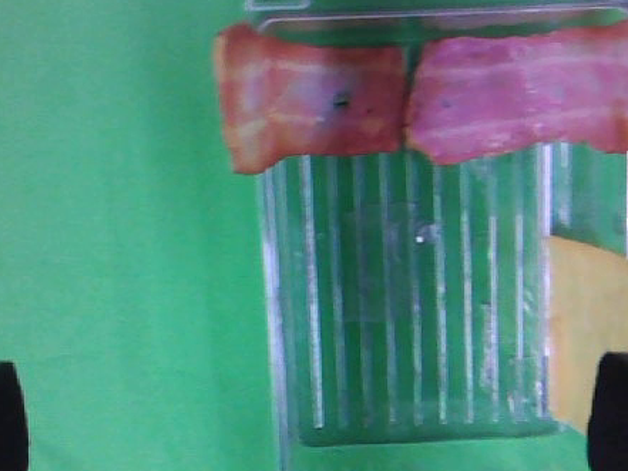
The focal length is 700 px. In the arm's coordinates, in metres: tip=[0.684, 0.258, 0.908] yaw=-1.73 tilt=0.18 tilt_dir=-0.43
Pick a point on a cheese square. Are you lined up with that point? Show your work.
Cheese square: pixel (610, 330)
Spot straight below the gripper: (279, 219)
Offset right in the picture ≈ 0.121 m
Offset up in the picture ≈ -0.033 m
Picture right, in the arm's axes = (cos(yaw), sin(yaw)) = (cos(-1.73), sin(-1.73)) = (-0.159, -0.987)
Picture up, in the arm's axes = (-sin(yaw), cos(yaw)) = (0.987, -0.159)
Move = offset right × picture right + offset up × picture up = 0.121 × (-0.159, -0.987) + (-0.033) × (0.987, -0.159) = (-0.052, -0.114) m
New position = tip + move = (0.684, 0.258) + (-0.052, -0.114) = (0.632, 0.144) m
Distance to move = √((-0.052)² + (-0.114)²) = 0.125 m
Lined up (within 0.02 m)? 0.125 ≥ 0.02, so no
